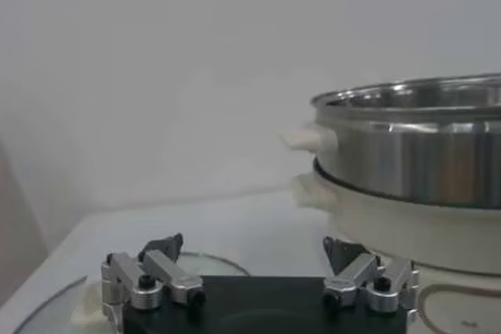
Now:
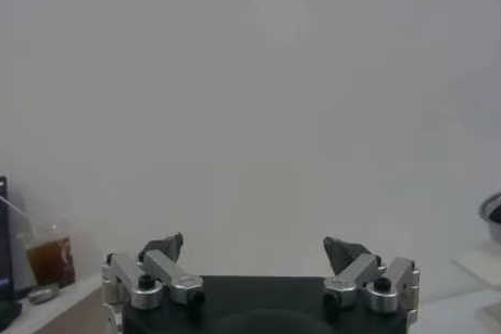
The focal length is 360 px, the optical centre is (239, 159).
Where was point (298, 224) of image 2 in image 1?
[181, 106]
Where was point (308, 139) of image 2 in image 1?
[201, 23]
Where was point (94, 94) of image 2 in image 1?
out of view
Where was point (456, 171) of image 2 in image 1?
[329, 79]
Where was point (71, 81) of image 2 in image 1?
out of view
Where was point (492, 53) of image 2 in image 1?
out of view
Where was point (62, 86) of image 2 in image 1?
out of view
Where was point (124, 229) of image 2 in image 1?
out of view
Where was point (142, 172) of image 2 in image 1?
[22, 27]
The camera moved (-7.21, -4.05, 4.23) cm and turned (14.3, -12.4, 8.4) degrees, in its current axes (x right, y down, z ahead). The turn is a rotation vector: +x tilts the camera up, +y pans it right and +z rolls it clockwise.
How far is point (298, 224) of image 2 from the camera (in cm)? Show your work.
Same point in image 1: (181, 106)
Lens distortion: small
Corrected for the turn = (181, 106) rotated by (-14.3, 12.4, -8.4) degrees = (259, 200)
Shift in x = 259 - 298 = -39 px
Pixels from centre = 259 - 239 = 20 px
Depth = (focal length · move right - pixels from centre · move ahead) / shift = (360 · (-7.21) - 20 · 4.23) / (-39) = (-2595.6 - 84.6) / (-39) = -2680.2 / (-39) = 68.7 cm
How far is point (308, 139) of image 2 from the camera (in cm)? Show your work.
Same point in image 1: (201, 23)
Lens distortion: small
Corrected for the turn = (201, 23) rotated by (-14.3, 12.4, -8.4) degrees = (267, 120)
Shift in x = 267 - 308 = -41 px
Pixels from centre = 267 - 239 = 28 px
Depth = (focal length · move right - pixels from centre · move ahead) / shift = (360 · (-7.21) - 28 · 4.23) / (-41) = (-2595.6 - 118.44) / (-41) = -2714.04 / (-41) = 66.2 cm
